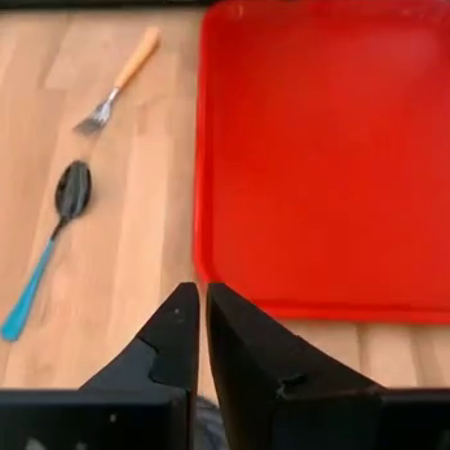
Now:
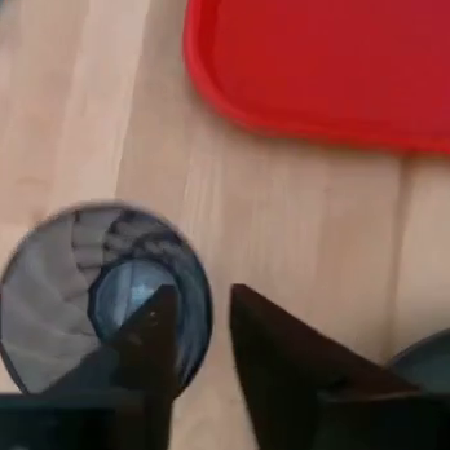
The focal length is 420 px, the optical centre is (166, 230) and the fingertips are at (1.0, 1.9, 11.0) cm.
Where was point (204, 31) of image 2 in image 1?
[205, 242]
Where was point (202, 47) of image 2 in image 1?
[204, 253]
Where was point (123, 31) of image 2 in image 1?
[147, 249]
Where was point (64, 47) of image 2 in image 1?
[105, 265]
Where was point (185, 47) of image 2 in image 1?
[193, 255]
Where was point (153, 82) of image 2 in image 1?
[172, 282]
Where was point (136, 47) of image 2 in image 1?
[158, 259]
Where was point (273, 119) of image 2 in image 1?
[262, 304]
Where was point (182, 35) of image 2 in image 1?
[191, 247]
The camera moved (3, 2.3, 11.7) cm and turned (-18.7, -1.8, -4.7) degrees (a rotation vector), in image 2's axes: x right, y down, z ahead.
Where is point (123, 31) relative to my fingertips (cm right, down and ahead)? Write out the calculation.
Same point in image 1: (147, 249)
Lens distortion: small
Corrected for the turn = (147, 249) rotated by (18.7, 1.8, 4.7) degrees = (164, 108)
Shift in y = 108 - 31 = 77 px
Pixels from centre = 108 - 230 = -122 px
Depth = (focal length × move down - pixels from centre × move ahead) / shift = (420 × 2.3 - (-122) × 11.7) / 77 = (966 - (-1427.4)) / 77 = 2393.4 / 77 = 31.1 cm
Right of the camera = (x - centre x) × depth / focal length = (123 - 166) × 31.1 / 420 = -3.2 cm
Down from the camera = (y - centre y) × depth / focal length = (31 - 230) × 31.1 / 420 = -14.7 cm
From the fingertips = (right, down, depth) - fingertips = (-3.2, -14.7, 31.1) - (1.0, 1.9, 11.0) = (-4.2, -16.6, 20.1) cm
Between the fingers? no
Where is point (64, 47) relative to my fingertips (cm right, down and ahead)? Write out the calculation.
Same point in image 1: (105, 265)
Lens distortion: small
Corrected for the turn = (105, 265) rotated by (18.7, 1.8, 4.7) degrees = (120, 121)
Shift in y = 121 - 47 = 74 px
Pixels from centre = 121 - 230 = -109 px
Depth = (focal length × move down - pixels from centre × move ahead) / shift = (420 × 2.3 - (-109) × 11.7) / 74 = (966 - (-1275.3)) / 74 = 2241.3 / 74 = 30.3 cm
Right of the camera = (x - centre x) × depth / focal length = (64 - 166) × 30.3 / 420 = -7.4 cm
Down from the camera = (y - centre y) × depth / focal length = (47 - 230) × 30.3 / 420 = -13.2 cm
From the fingertips = (right, down, depth) - fingertips = (-7.4, -13.2, 30.3) - (1.0, 1.9, 11.0) = (-8.4, -15.1, 19.3) cm
Between the fingers? no
